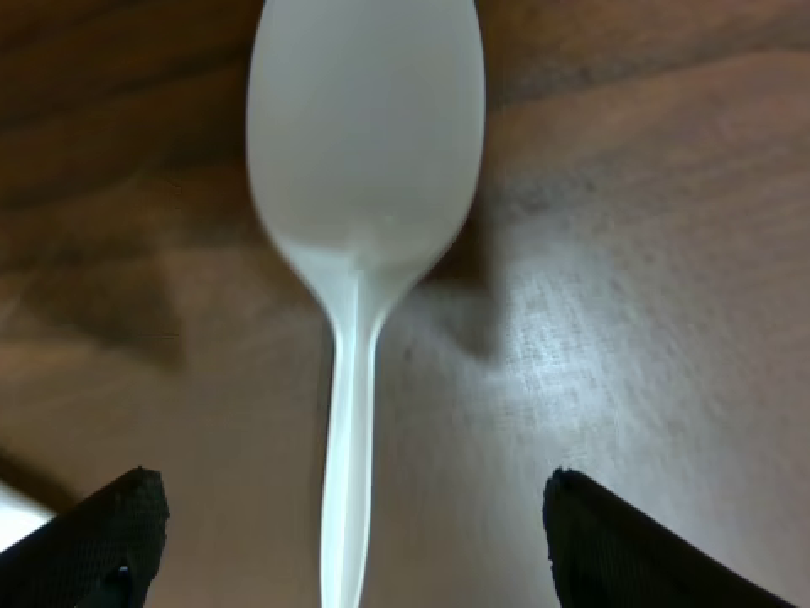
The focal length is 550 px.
Q1. Distance from the jaw tips to the white spoon at (365,102) along the approach axis?
A1. Roughly 1.8 cm ahead of the tips.

Q2. What's the planar correction from the current tool axis to the white spoon at (365,102)?
A2. Adjust 0.4 cm to the right and 6.3 cm up.

